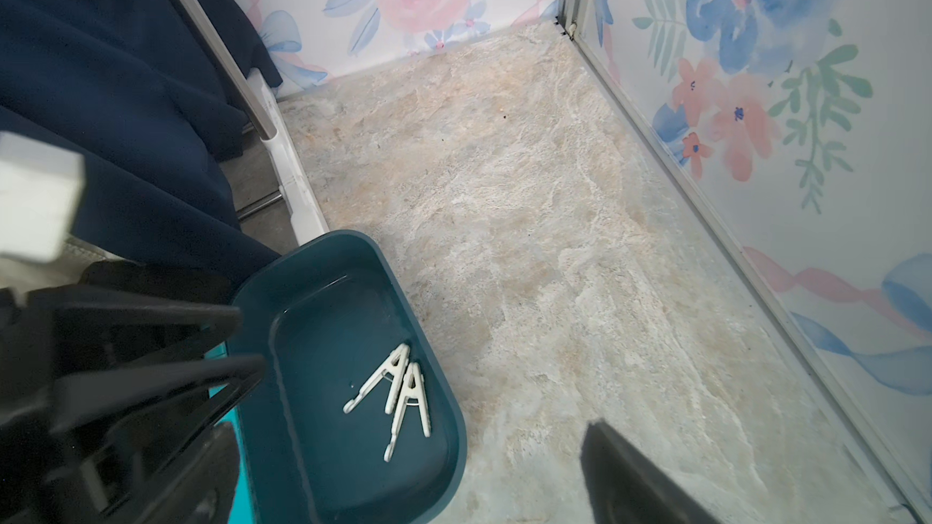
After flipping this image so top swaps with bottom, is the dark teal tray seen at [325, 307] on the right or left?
left

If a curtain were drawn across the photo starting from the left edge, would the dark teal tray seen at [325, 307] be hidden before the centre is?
yes

